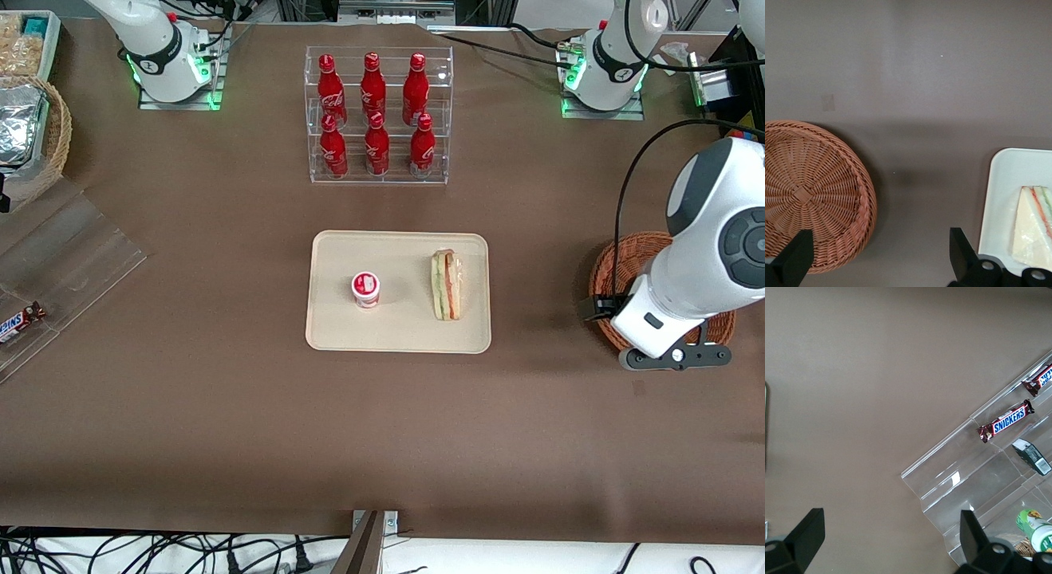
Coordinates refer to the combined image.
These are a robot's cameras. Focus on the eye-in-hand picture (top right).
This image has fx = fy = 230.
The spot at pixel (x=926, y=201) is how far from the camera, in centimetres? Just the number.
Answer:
44.6
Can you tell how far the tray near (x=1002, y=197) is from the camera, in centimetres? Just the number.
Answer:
43.4
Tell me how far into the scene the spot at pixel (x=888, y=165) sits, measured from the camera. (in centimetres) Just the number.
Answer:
43.4
